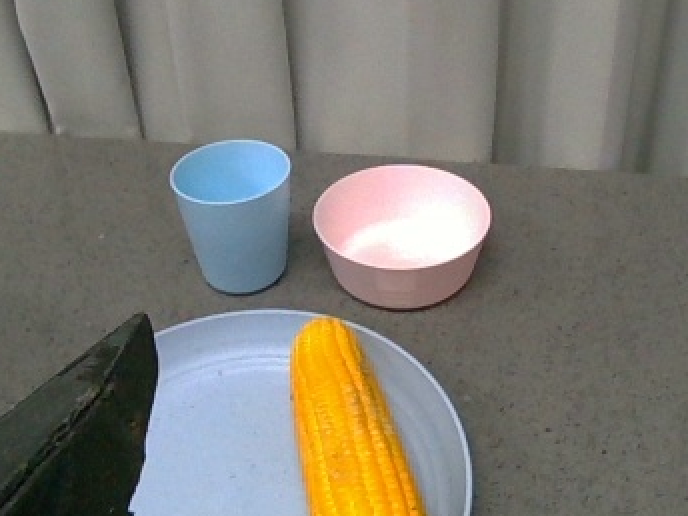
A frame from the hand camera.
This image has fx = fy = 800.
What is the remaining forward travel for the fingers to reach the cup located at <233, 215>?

33.0 centimeters

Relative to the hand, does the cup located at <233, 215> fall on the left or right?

left

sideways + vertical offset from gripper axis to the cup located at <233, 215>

left: 11.3 centimeters; down: 20.7 centimeters

